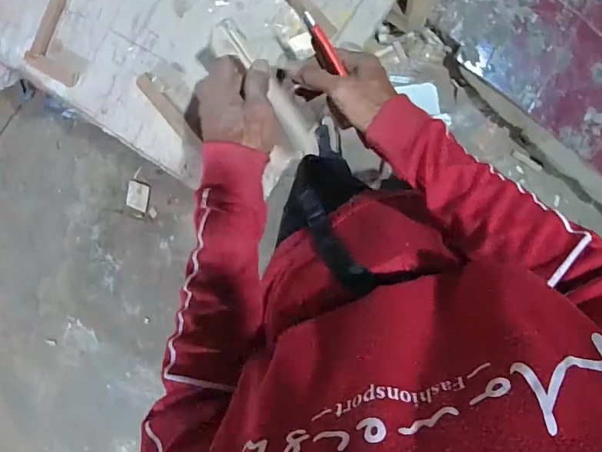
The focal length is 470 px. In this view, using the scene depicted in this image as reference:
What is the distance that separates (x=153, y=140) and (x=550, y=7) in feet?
3.281

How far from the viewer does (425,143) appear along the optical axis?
39.2cm

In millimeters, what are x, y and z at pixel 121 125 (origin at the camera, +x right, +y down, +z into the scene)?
(-231, -131, 571)

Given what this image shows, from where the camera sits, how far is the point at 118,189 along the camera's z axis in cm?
142.2

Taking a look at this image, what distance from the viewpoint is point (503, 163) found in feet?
3.949

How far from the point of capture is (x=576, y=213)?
122.4cm

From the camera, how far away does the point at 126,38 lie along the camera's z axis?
1.762 ft

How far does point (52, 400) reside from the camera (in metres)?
1.735

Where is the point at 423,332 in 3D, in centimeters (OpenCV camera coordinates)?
(8.0, 6.8, 29.2)

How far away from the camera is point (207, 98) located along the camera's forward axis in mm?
412

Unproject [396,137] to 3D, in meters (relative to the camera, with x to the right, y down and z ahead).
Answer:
(0.086, -0.079, 0.412)

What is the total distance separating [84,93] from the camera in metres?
0.563

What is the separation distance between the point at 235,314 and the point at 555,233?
0.874 feet

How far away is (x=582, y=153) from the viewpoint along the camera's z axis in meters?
1.063
